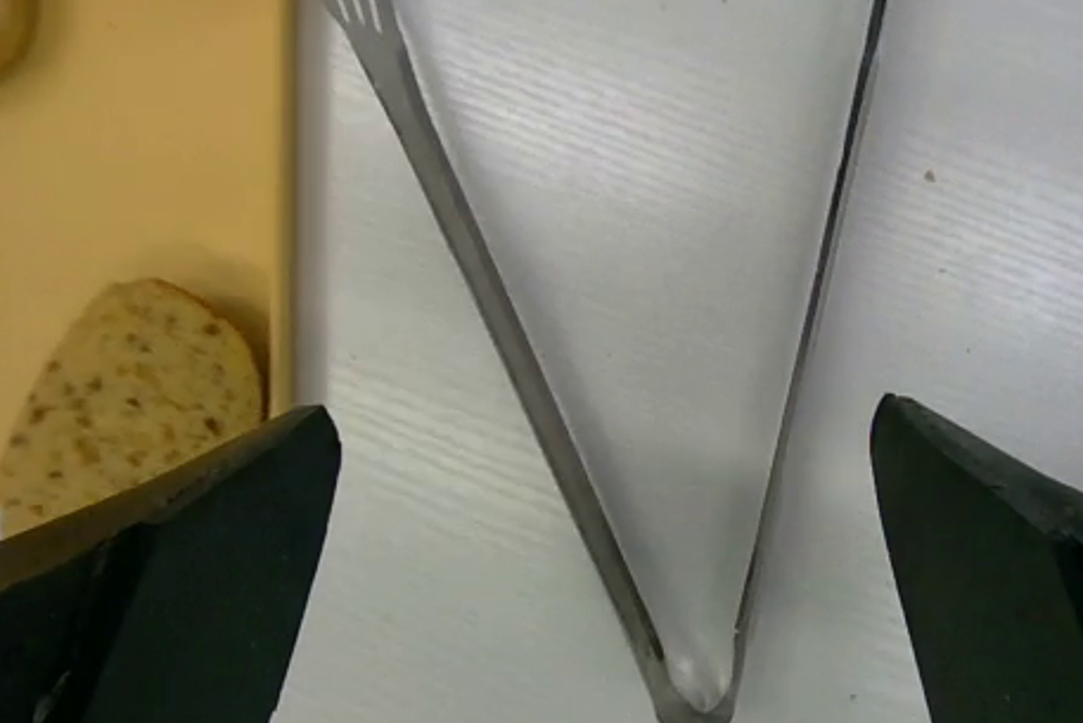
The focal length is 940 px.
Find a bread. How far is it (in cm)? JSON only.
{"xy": [148, 380], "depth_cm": 26.4}
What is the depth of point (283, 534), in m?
0.13
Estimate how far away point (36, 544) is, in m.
0.09
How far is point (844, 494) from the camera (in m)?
0.26
